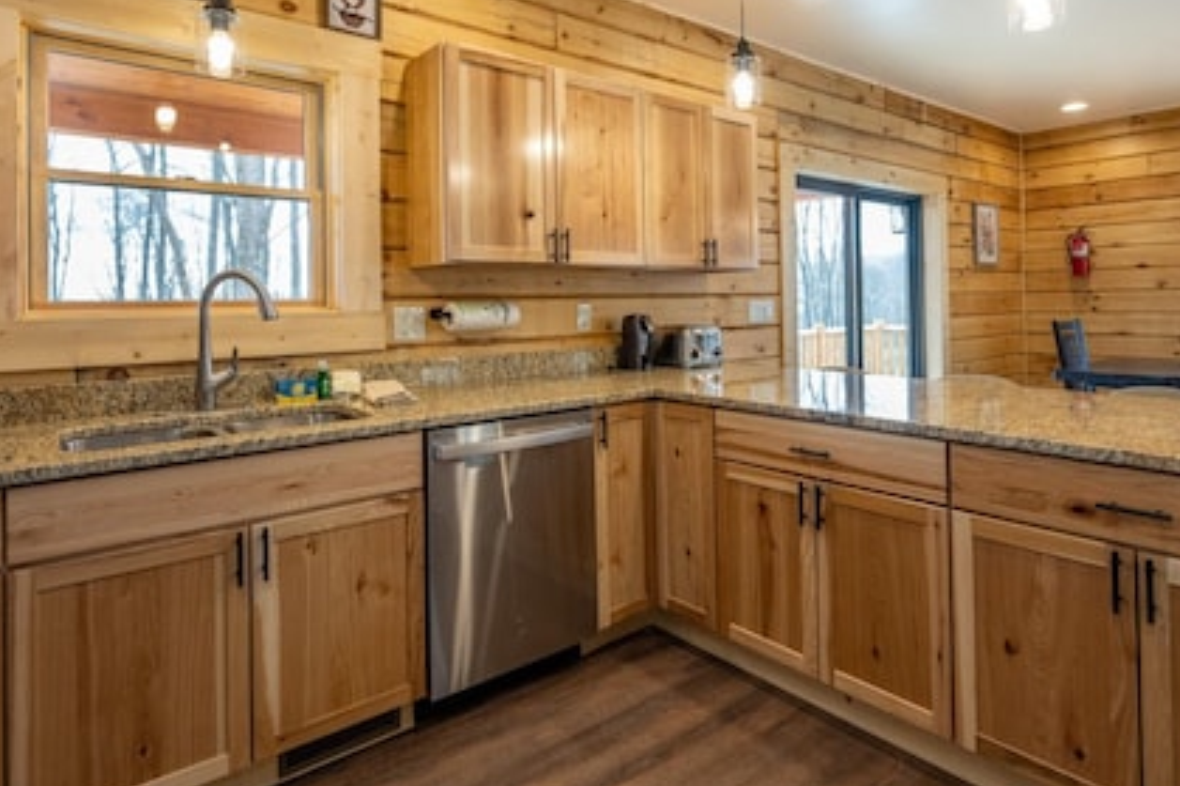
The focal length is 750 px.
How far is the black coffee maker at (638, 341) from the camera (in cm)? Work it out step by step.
Edges: (639, 312), (633, 370)
True span: about 24.8 cm
Span in pixels = sqrt((639 - 633)^2 + (370 - 312)^2) = 58 px
Distance = focal length * true span / span in pixels = 750 * 24.8 / 58 = 320.7 cm
